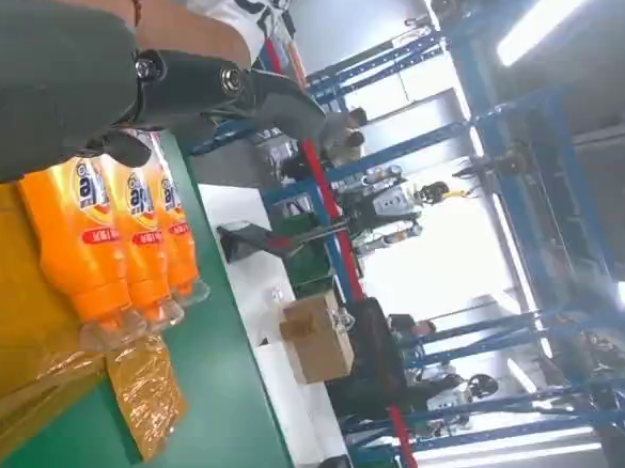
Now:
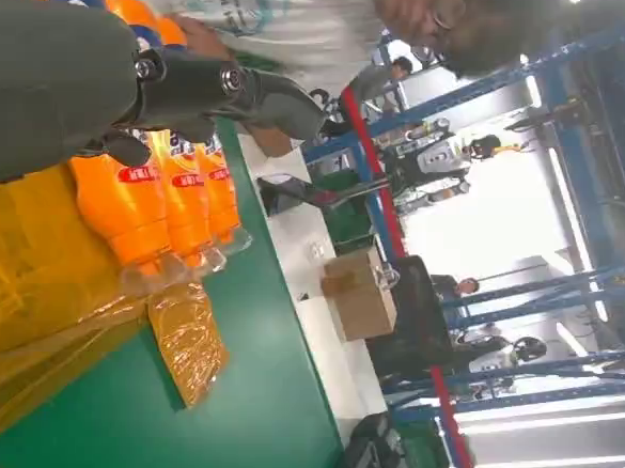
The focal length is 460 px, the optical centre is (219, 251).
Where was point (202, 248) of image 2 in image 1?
[161, 302]
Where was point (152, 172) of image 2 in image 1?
[114, 233]
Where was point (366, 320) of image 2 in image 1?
[324, 363]
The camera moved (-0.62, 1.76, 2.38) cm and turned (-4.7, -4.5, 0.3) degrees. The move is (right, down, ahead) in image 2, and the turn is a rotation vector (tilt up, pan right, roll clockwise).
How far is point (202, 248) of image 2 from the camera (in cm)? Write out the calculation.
In image 1: (161, 302)
Lens distortion: small
With the camera's turn undone = (161, 302) rotated by (4.7, 4.5, -0.3) degrees = (198, 264)
Disparity in y = 264 - 248 = 16 px
Pixels from centre = 264 - 251 = 13 px
Depth = (focal length * move down - pixels from centre * move ahead) / disparity = (460 * 1.76 - 13 * 2.38) / 16 = (809.6 - 30.94) / 16 = 778.66 / 16 = 48.7 cm
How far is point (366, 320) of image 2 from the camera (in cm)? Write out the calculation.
In image 1: (324, 363)
Lens distortion: small
With the camera's turn undone = (324, 363) rotated by (4.7, 4.5, -0.3) degrees = (361, 325)
Disparity in x = 361 - 366 = -5 px, too small to triangulate
Depth by eye ≈ 115.7 cm
